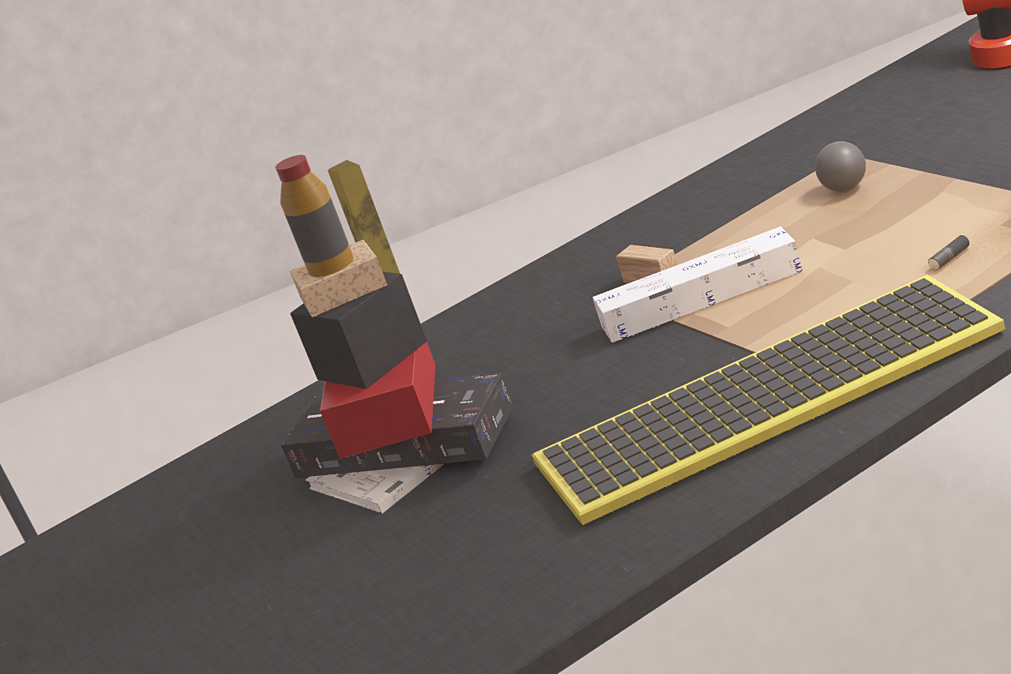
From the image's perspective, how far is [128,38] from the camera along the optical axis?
167.99 inches

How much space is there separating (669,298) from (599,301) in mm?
74

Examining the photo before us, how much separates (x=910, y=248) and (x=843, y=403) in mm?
294

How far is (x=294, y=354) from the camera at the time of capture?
13.860 ft

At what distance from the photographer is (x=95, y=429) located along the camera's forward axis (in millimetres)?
4195

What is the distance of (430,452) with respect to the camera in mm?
1612

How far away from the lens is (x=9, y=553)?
175.1 cm

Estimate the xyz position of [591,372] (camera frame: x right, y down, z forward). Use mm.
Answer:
(88, 36, 1710)

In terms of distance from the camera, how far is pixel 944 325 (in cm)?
154.5

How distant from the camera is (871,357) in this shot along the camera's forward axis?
1536mm

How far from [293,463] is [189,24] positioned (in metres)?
2.852

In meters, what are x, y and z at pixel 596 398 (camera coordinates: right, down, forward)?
(0.091, 0.062, 1.658)

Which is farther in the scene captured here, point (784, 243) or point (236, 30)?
point (236, 30)

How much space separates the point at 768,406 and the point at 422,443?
336mm

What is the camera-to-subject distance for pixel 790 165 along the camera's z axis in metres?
2.009

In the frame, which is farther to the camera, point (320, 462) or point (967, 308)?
point (320, 462)

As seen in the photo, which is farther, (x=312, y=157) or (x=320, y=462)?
(x=312, y=157)
